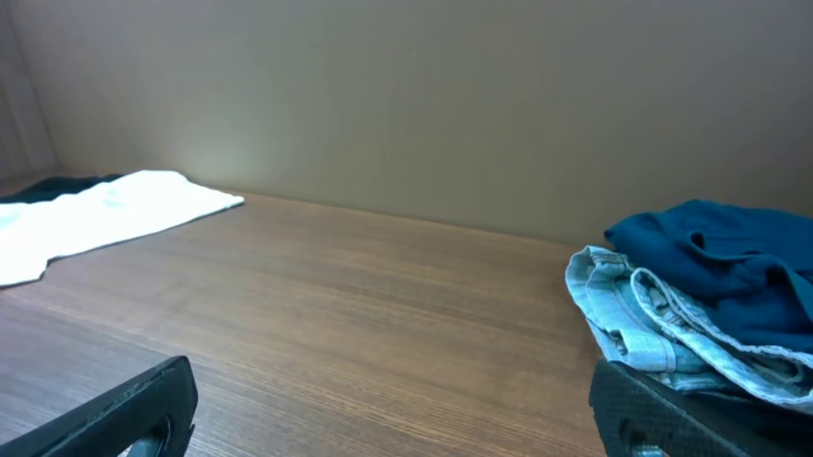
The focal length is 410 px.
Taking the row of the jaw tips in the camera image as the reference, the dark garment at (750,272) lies above it.
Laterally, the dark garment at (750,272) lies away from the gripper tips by 26 centimetres to the right.
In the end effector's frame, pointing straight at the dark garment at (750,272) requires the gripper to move down.
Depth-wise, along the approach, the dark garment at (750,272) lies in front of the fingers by 20 centimetres.
